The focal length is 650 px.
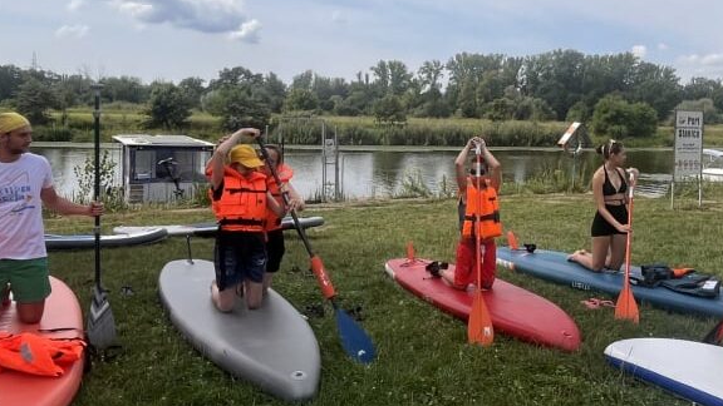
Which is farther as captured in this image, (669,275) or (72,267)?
(72,267)

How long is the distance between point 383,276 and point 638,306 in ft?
8.52

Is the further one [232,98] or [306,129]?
[232,98]

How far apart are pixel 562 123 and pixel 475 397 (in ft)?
179

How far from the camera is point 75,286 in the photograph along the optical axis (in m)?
6.42

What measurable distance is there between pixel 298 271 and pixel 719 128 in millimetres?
57060

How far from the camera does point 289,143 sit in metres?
33.1

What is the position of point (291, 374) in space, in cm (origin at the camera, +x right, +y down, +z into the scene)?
(-40, 102, 385)

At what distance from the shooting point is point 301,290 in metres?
6.29

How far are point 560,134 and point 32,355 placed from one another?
41550 mm

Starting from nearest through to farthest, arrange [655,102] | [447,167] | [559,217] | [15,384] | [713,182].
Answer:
[15,384]
[559,217]
[713,182]
[447,167]
[655,102]

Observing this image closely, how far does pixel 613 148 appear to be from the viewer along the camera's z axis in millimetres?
6488

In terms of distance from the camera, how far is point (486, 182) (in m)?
5.51

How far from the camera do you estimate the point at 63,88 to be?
274 inches

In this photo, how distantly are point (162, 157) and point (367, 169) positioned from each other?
1109 centimetres

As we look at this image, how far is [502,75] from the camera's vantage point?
74047 mm

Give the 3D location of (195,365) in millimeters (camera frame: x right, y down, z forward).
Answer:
(-1055, 1059, 4303)

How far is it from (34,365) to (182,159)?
48.1 feet

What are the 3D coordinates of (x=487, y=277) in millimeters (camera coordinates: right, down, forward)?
(1109, 654, 5532)

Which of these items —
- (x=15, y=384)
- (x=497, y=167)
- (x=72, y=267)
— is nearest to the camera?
(x=15, y=384)

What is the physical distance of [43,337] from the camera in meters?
4.15

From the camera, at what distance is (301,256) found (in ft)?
25.7

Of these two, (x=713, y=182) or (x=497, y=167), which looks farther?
(x=713, y=182)
